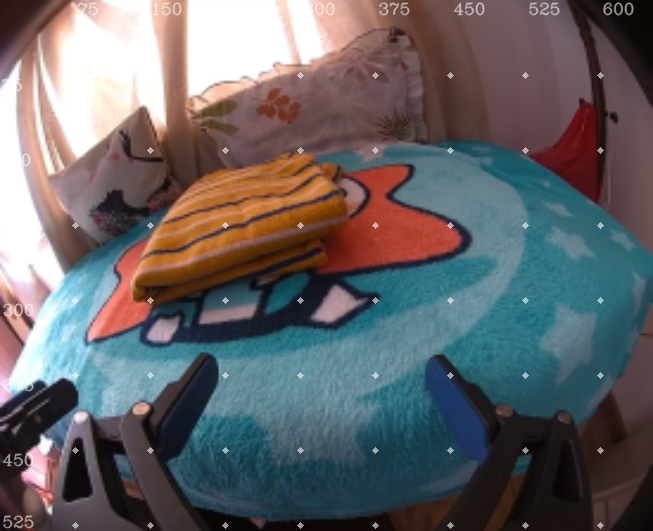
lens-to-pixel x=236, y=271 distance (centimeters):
19.6
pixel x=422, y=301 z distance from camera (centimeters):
14.8
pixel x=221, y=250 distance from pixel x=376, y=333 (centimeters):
12.7
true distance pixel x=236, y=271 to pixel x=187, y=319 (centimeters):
5.8
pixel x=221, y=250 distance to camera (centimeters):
17.9
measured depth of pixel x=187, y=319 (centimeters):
18.3
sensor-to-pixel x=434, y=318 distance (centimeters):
13.5
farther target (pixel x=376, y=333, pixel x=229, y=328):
pixel x=229, y=328
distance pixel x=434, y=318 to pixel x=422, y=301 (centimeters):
1.6
